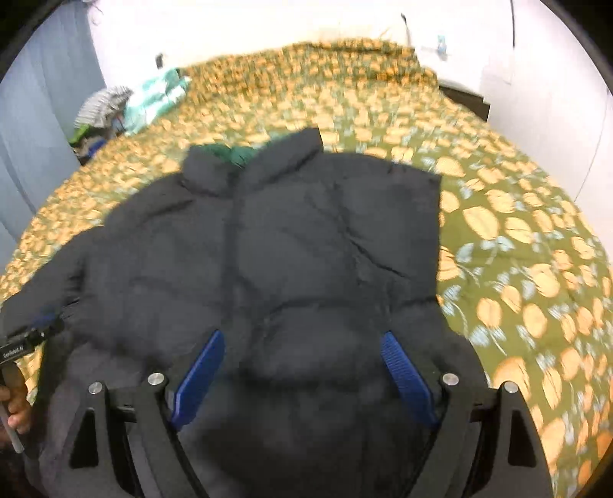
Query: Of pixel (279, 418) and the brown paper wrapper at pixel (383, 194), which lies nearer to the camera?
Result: brown paper wrapper not visible
